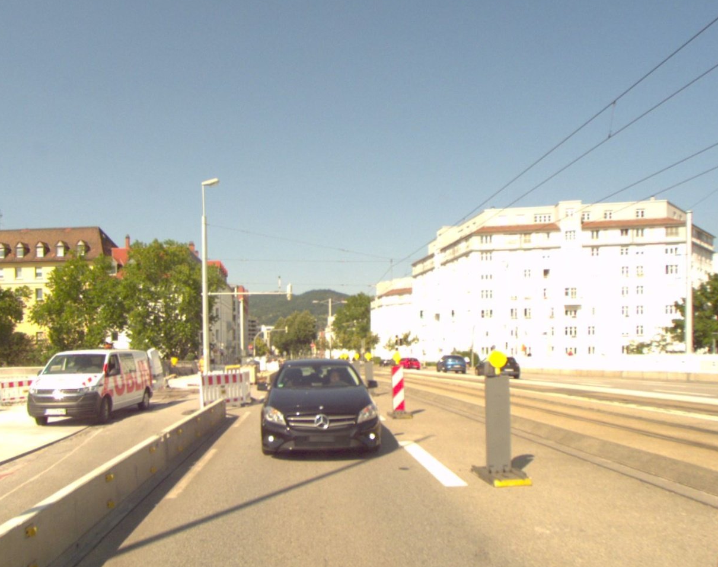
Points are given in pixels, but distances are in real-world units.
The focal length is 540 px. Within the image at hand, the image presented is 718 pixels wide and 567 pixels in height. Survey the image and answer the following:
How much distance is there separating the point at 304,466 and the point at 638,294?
8386 cm

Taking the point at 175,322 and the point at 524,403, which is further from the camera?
the point at 175,322

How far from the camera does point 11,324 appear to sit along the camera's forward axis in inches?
2540

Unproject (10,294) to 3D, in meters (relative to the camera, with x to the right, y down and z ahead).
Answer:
(-46.43, 1.45, 67.34)

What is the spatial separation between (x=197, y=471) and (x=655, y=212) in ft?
298

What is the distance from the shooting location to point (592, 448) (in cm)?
793

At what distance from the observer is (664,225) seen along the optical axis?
82.4 meters

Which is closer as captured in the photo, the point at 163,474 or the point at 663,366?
the point at 163,474

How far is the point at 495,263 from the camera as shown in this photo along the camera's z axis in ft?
274

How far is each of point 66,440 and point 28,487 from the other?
16.6ft

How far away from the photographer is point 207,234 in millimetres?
31953

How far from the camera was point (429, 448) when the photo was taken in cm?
899

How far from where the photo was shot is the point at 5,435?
11770mm

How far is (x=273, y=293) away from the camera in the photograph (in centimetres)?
3221

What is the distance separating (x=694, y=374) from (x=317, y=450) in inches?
1107

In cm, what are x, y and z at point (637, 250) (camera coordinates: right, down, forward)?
(3847, -390, 8221)

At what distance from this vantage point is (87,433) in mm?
12070

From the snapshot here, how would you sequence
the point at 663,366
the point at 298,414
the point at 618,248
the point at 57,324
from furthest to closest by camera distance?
the point at 618,248, the point at 57,324, the point at 663,366, the point at 298,414

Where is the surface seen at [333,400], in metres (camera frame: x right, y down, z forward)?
(-0.42, 1.77, 7.92)

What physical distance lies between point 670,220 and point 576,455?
280ft

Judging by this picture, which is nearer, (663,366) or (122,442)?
(122,442)

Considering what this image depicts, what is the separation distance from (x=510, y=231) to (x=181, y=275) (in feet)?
159

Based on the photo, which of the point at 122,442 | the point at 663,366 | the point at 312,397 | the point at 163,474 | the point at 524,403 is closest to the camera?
the point at 163,474
